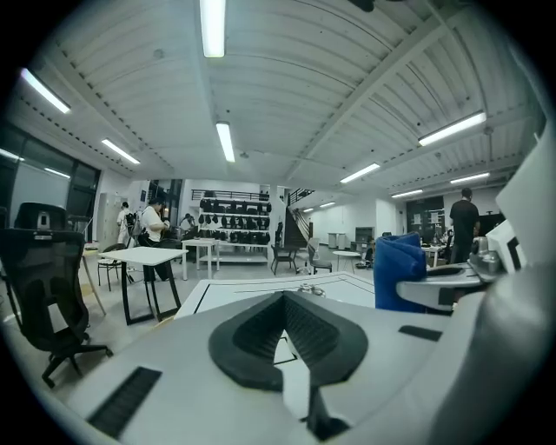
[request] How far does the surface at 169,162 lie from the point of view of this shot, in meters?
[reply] 2.900 m
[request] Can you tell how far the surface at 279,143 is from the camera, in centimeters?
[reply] 251.2 cm
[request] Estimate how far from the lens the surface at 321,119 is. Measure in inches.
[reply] 68.7 in
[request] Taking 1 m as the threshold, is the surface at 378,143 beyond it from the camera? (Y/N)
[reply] Y
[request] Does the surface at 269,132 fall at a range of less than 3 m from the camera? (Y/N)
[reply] Y
